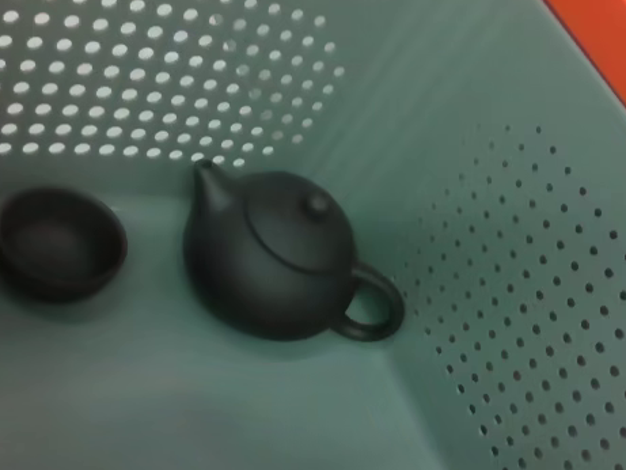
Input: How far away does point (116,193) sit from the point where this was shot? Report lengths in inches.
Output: 14.2 inches
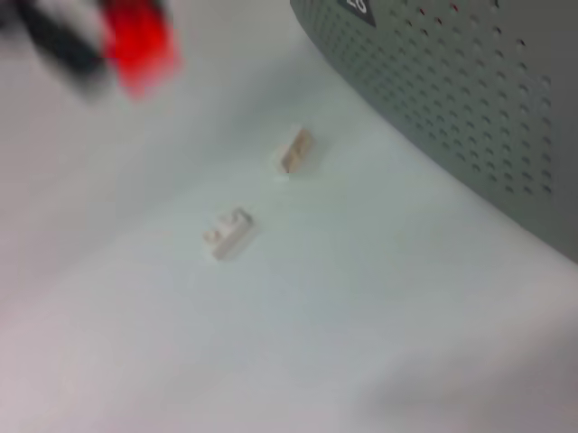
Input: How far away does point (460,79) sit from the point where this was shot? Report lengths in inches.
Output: 8.8 inches
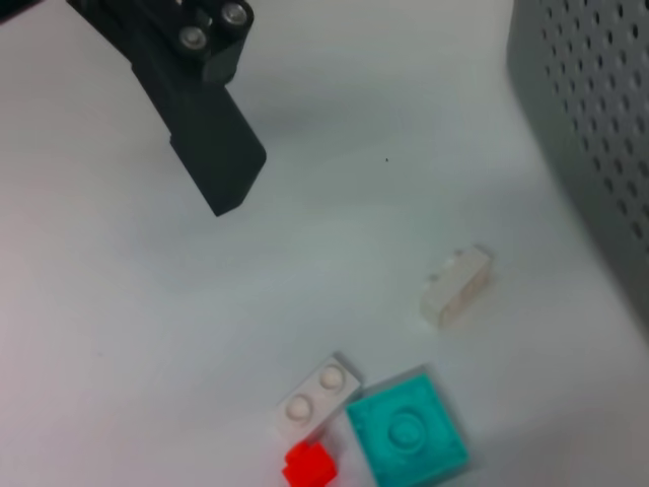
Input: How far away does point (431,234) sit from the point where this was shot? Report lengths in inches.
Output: 10.3 inches
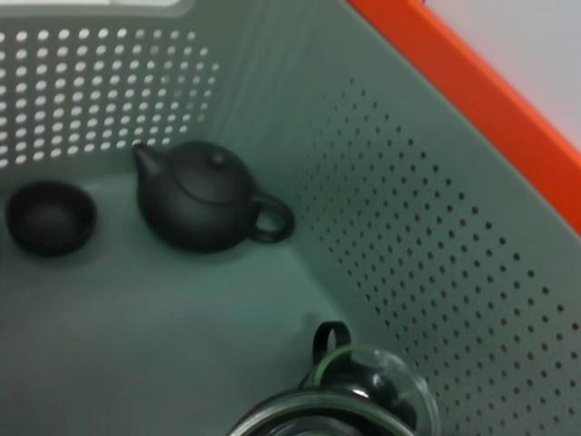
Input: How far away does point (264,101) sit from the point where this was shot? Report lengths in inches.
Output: 14.4 inches
